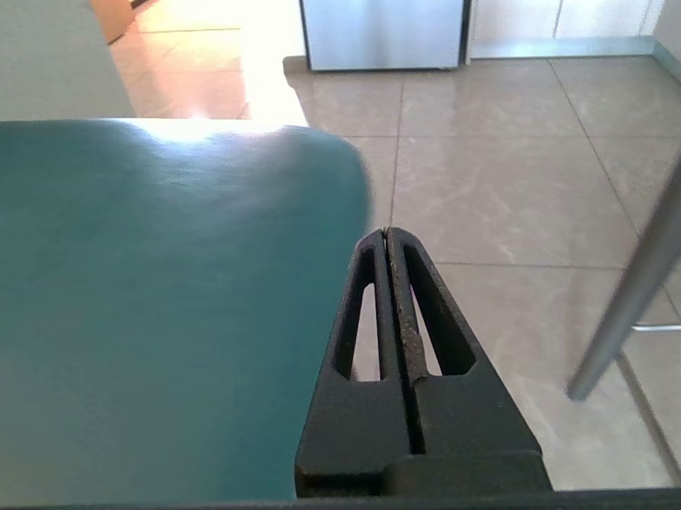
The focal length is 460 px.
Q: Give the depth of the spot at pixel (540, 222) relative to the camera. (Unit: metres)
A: I'd say 1.179 m.
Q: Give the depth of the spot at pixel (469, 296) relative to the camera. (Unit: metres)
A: I'd say 1.016 m.
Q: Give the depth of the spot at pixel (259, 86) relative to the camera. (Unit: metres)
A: I'd say 1.936 m.
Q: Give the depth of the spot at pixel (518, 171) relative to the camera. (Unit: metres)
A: I'd say 1.353 m.
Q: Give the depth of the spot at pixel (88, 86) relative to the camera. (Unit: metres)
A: I'd say 0.798 m.
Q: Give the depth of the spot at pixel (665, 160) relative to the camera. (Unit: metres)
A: I'd say 1.345 m.
